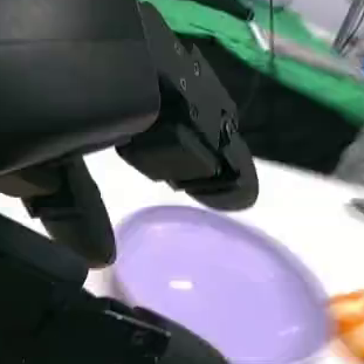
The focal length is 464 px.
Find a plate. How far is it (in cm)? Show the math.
Position in the image: (255, 326)
Edges: (122, 220), (322, 348)
Apparent span = √((322 - 122)² + (348 - 220)²) = 237 px
Actual span ≈ 19.5 cm
Depth = focal length × actual span / apparent span = 464 × 19.5 / 237 = 38.2 cm
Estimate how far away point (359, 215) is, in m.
0.68
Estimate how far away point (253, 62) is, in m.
0.90
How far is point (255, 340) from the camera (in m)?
0.37
